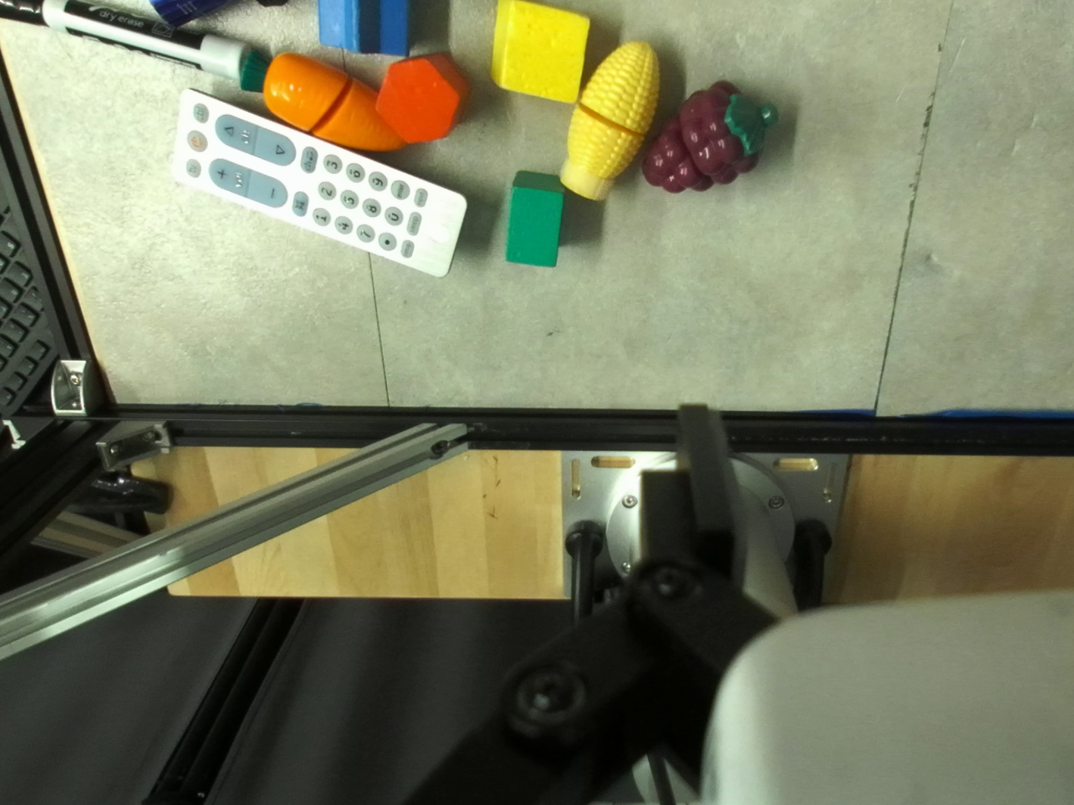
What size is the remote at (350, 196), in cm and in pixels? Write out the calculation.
Actual size ≈ 14.9 cm
Edge pixels: (177, 132), (457, 237)
Size in the image = √((457 − 177)² + (237 − 132)²) = 299 px
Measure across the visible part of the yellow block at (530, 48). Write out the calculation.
Actual size ≈ 4.4 cm
Edge pixels: (493, 42), (583, 57)
Size in the image = √((583 − 493)² + (57 − 42)²) = 91 px
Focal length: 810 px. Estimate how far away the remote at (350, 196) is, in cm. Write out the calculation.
Distance = focal length × actual size / size in the image = 810 × 14.9 / 299 = 40.4 cm
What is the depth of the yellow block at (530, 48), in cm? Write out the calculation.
Distance = focal length × actual size / size in the image = 810 × 4.4 / 91 = 39.2 cm
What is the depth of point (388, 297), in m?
0.476
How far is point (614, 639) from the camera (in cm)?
10.4
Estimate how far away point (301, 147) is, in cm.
41.1
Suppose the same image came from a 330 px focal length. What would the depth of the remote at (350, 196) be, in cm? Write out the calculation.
Distance = focal length × actual size / size in the image = 330 × 14.9 / 299 = 16.4 cm
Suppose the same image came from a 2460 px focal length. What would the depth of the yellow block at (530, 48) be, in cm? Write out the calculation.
Distance = focal length × actual size / size in the image = 2460 × 4.4 / 91 = 118.9 cm
